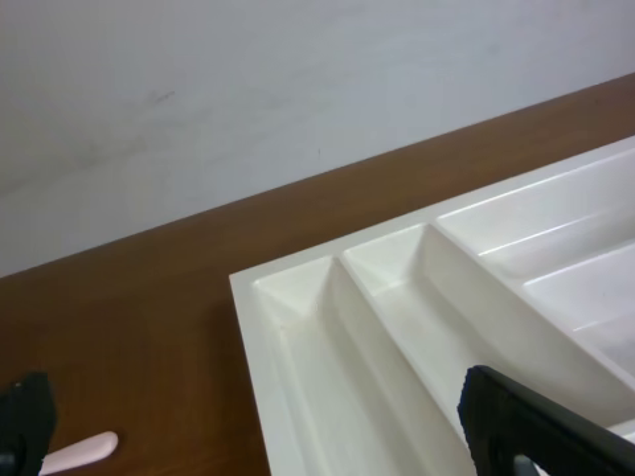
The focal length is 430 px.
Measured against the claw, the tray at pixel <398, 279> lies right.
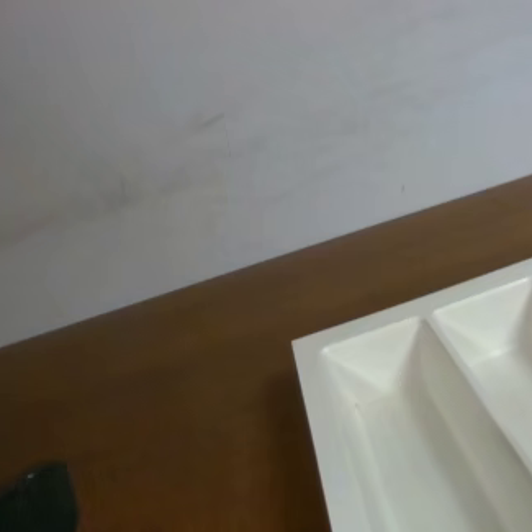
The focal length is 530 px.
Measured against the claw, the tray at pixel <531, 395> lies right.
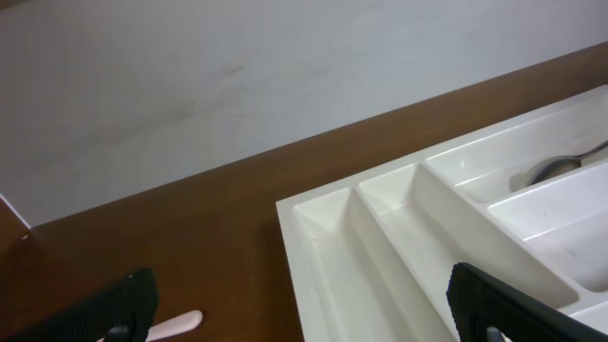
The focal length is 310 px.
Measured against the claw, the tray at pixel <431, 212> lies right.
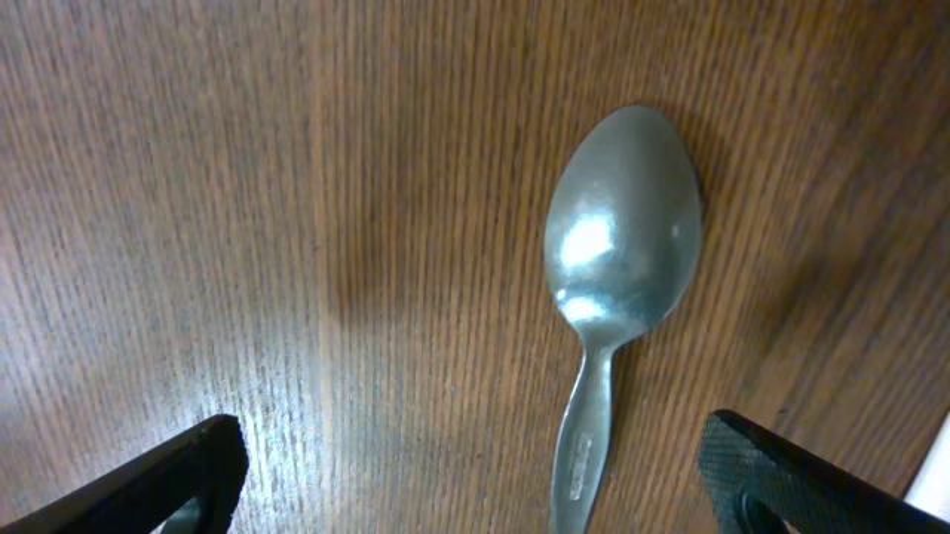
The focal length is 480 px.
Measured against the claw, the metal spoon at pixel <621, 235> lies right.
